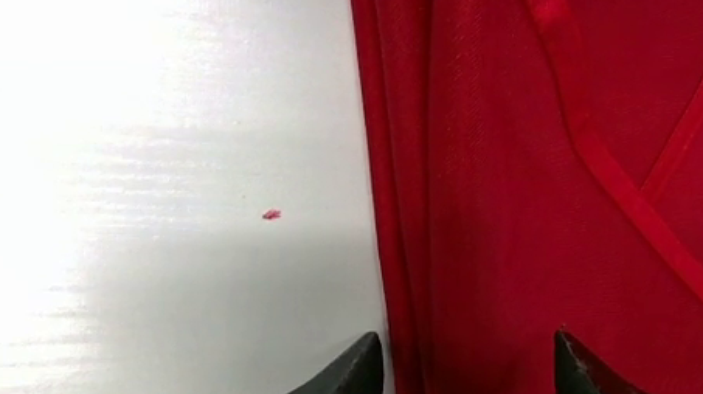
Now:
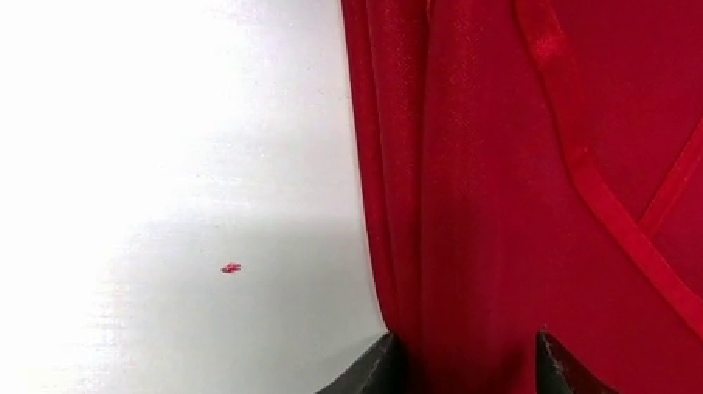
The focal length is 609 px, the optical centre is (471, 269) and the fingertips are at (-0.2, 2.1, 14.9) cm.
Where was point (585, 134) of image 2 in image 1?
[587, 99]
